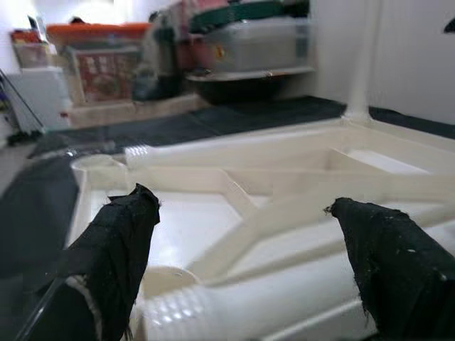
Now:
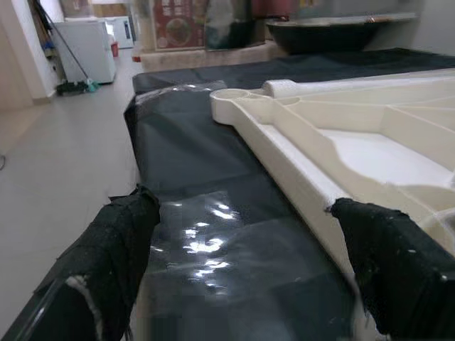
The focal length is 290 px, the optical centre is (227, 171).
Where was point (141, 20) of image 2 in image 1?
[68, 77]
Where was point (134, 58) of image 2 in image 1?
[61, 114]
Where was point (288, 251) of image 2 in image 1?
out of view
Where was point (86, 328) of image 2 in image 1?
on the gripper
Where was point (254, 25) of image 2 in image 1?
[181, 77]
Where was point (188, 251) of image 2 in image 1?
out of view
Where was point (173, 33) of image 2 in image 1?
[101, 88]
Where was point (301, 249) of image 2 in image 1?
out of view
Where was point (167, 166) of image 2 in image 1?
out of view
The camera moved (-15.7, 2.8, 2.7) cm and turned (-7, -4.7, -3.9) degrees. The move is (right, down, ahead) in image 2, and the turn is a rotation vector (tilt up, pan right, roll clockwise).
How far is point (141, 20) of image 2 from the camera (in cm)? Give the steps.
In image 1: (68, 77)
Lens distortion: small
Corrected for the turn = (68, 77) rotated by (7, 4.7, 3.9) degrees = (99, 31)
Disparity in x = 99 - 141 = -42 px
Pixels from centre = 99 - 227 = -128 px
Depth = (focal length * move right - pixels from centre * move ahead) / disparity = (290 * (-15.7) - (-128) * 2.7) / (-42) = (-4553 - (-345.6)) / (-42) = -4207.4 / (-42) = 100.2 cm
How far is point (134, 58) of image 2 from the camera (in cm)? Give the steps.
In image 1: (61, 114)
Lens distortion: small
Corrected for the turn = (61, 114) rotated by (7, 4.7, 3.9) degrees = (92, 69)
Disparity in x = 92 - 134 = -42 px
Pixels from centre = 92 - 227 = -135 px
Depth = (focal length * move right - pixels from centre * move ahead) / disparity = (290 * (-15.7) - (-135) * 2.7) / (-42) = (-4553 - (-364.5)) / (-42) = -4188.5 / (-42) = 99.7 cm
